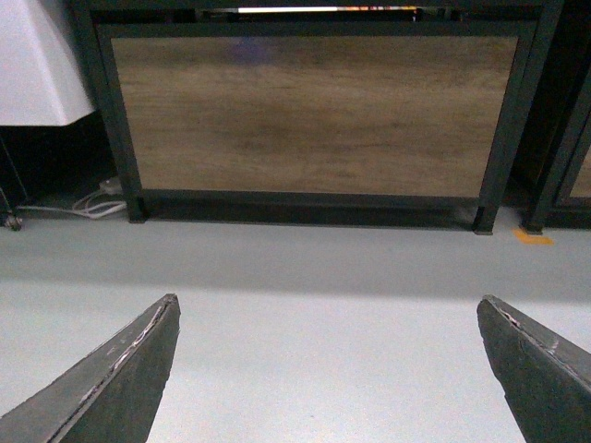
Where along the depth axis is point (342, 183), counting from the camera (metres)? 1.046
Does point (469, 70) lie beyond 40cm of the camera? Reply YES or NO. YES.
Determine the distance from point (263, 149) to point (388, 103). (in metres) 0.349
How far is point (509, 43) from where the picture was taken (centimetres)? 83.4
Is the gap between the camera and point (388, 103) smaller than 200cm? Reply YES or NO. YES.
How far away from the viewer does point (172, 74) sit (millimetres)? 930
